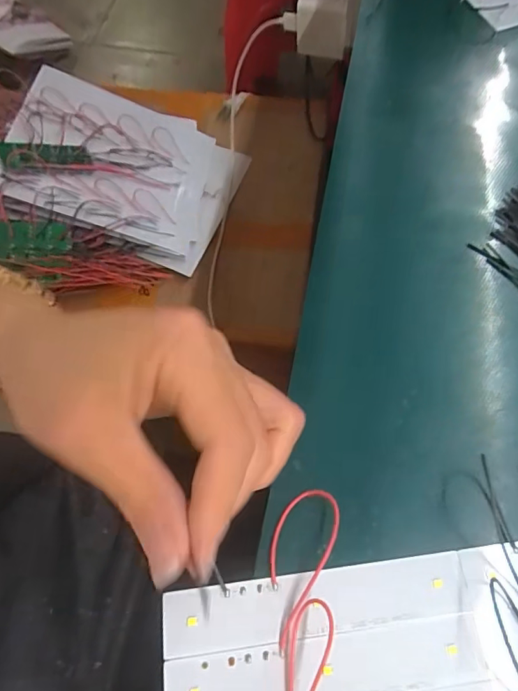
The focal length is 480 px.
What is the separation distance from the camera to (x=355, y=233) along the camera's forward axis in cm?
27.7

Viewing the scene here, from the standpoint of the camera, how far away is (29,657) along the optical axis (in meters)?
0.273

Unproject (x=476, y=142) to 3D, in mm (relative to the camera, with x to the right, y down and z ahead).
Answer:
(136, -124, 294)

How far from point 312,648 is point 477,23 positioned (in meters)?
0.412

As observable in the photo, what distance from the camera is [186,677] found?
166mm

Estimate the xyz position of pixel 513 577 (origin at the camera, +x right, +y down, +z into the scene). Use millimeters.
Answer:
(103, 94, 176)

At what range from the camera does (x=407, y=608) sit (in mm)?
174

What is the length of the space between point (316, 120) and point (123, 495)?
700 mm

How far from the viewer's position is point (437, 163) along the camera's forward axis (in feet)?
0.978

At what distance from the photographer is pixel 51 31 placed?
1711mm

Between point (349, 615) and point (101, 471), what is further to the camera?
point (349, 615)

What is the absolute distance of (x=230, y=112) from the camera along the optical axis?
0.763m

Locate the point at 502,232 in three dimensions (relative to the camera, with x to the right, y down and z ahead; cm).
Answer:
(13.8, -6.3, 26.2)

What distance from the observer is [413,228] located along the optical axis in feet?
0.897

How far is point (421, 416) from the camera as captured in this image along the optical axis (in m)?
0.214

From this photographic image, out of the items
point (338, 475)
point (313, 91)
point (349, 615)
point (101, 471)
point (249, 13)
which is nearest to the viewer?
point (101, 471)

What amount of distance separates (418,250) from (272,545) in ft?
0.580

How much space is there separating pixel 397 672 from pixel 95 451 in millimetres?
136

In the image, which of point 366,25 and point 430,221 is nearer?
point 430,221

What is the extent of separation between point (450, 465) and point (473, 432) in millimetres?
20

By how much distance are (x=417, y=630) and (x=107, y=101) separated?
0.742 m

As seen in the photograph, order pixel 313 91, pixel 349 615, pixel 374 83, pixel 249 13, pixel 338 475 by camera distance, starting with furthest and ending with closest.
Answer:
pixel 249 13, pixel 313 91, pixel 374 83, pixel 338 475, pixel 349 615

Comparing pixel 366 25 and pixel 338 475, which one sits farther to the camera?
pixel 366 25
